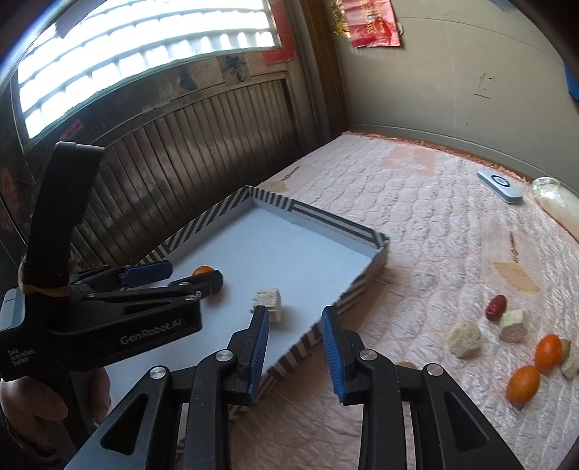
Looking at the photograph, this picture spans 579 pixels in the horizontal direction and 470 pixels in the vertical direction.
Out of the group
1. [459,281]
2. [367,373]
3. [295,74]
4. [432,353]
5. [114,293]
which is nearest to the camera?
[367,373]

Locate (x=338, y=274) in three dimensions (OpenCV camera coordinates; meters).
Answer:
(0.046, 0.017, 0.212)

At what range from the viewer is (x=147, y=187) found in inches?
13.27

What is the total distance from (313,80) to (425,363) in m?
0.742

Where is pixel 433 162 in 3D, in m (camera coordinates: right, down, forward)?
(0.280, -0.185, 0.343)

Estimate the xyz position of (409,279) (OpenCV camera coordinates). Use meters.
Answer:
(0.113, 0.022, 0.190)

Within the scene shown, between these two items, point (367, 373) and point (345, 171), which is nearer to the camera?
point (367, 373)

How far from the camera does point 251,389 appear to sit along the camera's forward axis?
6.7 cm

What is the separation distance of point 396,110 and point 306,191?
0.516m

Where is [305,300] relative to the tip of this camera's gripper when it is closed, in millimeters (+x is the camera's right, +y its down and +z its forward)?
(12, 3, 70)

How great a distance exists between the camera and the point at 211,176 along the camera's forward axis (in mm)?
440

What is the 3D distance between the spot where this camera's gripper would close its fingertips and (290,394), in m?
0.067

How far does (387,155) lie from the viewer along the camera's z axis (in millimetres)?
390

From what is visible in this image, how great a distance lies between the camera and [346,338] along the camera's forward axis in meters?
0.088

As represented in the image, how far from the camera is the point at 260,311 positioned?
0.374 feet

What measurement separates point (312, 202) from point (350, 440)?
0.952 feet

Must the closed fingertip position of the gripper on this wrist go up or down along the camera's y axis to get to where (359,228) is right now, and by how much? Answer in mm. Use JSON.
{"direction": "up", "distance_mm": 63}

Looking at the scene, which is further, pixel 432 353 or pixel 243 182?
pixel 243 182

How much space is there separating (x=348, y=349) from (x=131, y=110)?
441 millimetres

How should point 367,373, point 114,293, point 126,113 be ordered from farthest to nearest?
point 126,113 > point 114,293 > point 367,373

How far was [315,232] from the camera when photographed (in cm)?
26.0

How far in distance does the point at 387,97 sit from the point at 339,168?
1.416ft

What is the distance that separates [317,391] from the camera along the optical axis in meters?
0.141

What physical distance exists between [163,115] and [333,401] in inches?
18.94

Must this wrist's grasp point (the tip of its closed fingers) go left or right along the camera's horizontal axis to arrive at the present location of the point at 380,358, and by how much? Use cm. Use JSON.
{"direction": "right", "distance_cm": 3.3}

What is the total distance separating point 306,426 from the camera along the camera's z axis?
4.84 inches

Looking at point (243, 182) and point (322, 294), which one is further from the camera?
point (243, 182)
